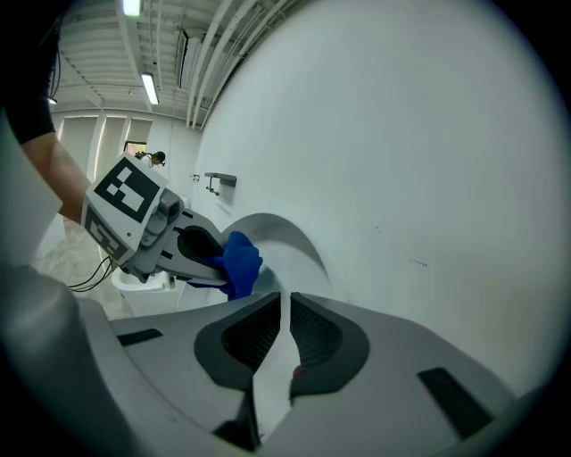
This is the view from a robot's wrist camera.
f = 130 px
The scene depth at the lid at pixel x=285, y=236 is 212 mm.
The estimated depth of the spot at x=260, y=226 from the camera is 238 mm.
The camera sees the spot at x=180, y=251 at a depth of 136 mm.
The vector from the lid at pixel x=285, y=236 to the spot at x=163, y=195 has a length of 173 mm.
Of the spot at x=378, y=157 and the spot at x=263, y=147, the lower depth value goes to the spot at x=378, y=157.
Measured from the camera, the spot at x=329, y=259 is 214 mm away.
Between the spot at x=163, y=195 and the spot at x=375, y=219, the nearer to the camera turns out to be the spot at x=163, y=195.
The distance from the spot at x=260, y=226 to the spot at x=375, y=219 is 183 mm.
